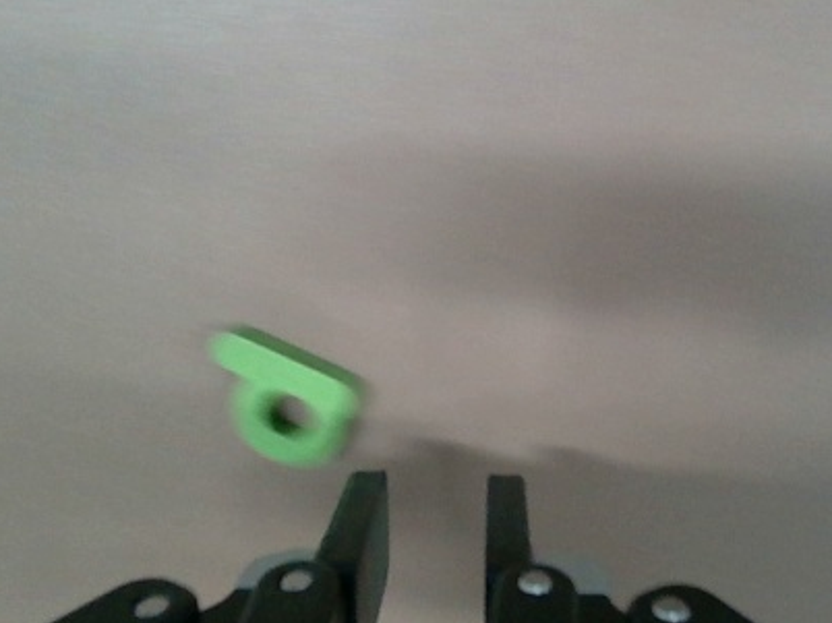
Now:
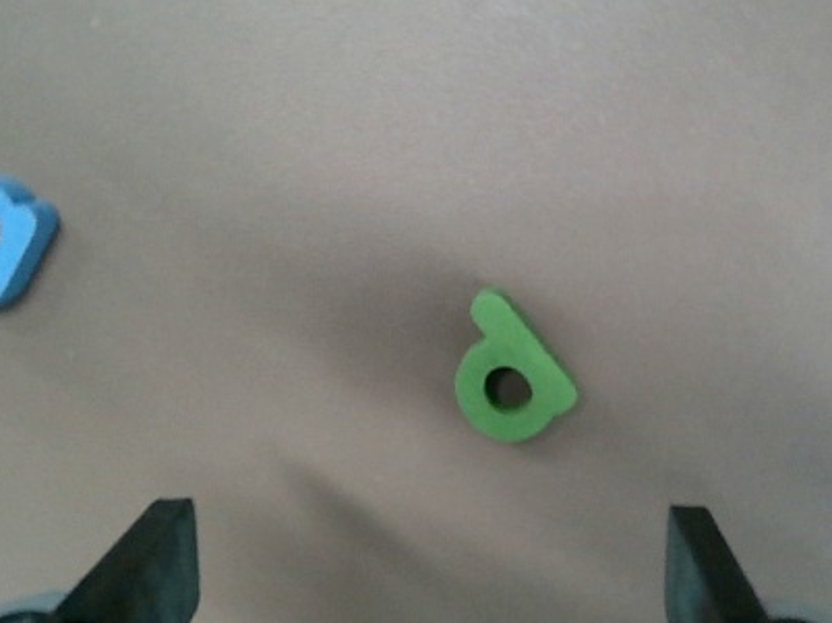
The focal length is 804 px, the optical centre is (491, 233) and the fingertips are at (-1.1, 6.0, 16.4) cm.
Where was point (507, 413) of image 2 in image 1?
[306, 437]
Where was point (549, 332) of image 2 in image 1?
[306, 344]
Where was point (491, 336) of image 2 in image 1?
[247, 374]
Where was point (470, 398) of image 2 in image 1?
[262, 438]
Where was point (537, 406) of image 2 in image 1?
[327, 418]
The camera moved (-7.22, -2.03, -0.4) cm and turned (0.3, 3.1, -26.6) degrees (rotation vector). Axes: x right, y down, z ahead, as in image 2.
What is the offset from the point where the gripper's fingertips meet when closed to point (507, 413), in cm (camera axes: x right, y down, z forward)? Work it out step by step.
In image 1: (306, 437)
Lens distortion: small
Corrected for the turn = (306, 437) rotated by (-0.3, -3.1, 26.6) degrees = (186, 328)
Parallax in x = 186 - 507 = -321 px
Pixels from centre = 186 - 491 = -305 px
Depth = (focal length · move right - pixels from centre · move ahead) / parallax = (804 · (-7.22) - (-305) · (-0.4)) / (-321) = (-5804.88 - 122) / (-321) = -5926.88 / (-321) = 18.5 cm
Right of the camera = (x - centre x) · depth / focal length = (507 - 491) · 18.5 / 804 = 0.4 cm
Down from the camera = (y - centre y) · depth / focal length = (413 - 233) · 18.5 / 804 = 4.1 cm
Offset = (right, down, depth) - fingertips = (0.4, 4.1, 18.5) - (-1.1, 6.0, 16.4) = (1.5, -1.9, 2.1) cm
If I closed now, would that point be between the fingertips? no
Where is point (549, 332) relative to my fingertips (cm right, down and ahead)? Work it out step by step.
In image 1: (306, 344)
Lens distortion: small
Corrected for the turn = (306, 344) rotated by (-0.3, -3.1, 26.6) degrees = (229, 244)
Parallax in x = 229 - 549 = -320 px
Pixels from centre = 229 - 491 = -262 px
Depth = (focal length · move right - pixels from centre · move ahead) / parallax = (804 · (-7.22) - (-262) · (-0.4)) / (-320) = (-5804.88 - 104.8) / (-320) = -5909.68 / (-320) = 18.5 cm
Right of the camera = (x - centre x) · depth / focal length = (549 - 491) · 18.5 / 804 = 1.3 cm
Down from the camera = (y - centre y) · depth / focal length = (332 - 233) · 18.5 / 804 = 2.3 cm
Offset = (right, down, depth) - fingertips = (1.3, 2.3, 18.5) - (-1.1, 6.0, 16.4) = (2.4, -3.7, 2.1) cm
If I closed now, would that point be between the fingertips? no
